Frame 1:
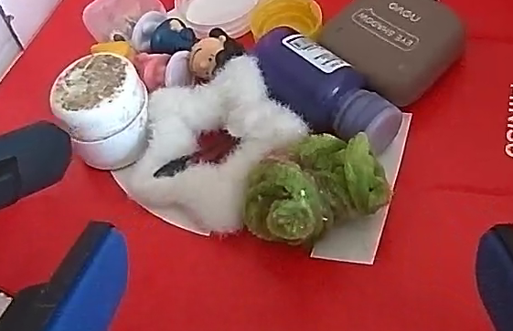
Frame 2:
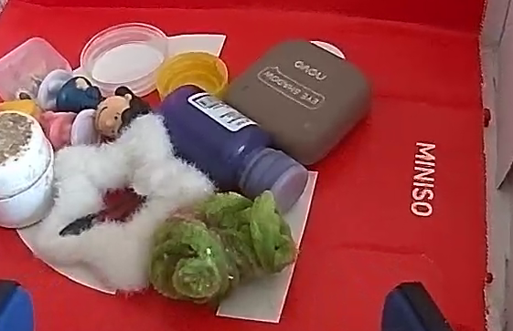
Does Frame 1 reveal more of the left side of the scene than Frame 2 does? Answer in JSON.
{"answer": "yes"}
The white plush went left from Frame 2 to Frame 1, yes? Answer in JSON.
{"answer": "no"}
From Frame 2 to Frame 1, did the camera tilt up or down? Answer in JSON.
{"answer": "down"}
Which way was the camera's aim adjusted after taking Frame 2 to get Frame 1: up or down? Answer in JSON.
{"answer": "down"}
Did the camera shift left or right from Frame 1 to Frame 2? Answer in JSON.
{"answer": "right"}
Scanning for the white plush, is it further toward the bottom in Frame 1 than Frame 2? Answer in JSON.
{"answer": "no"}
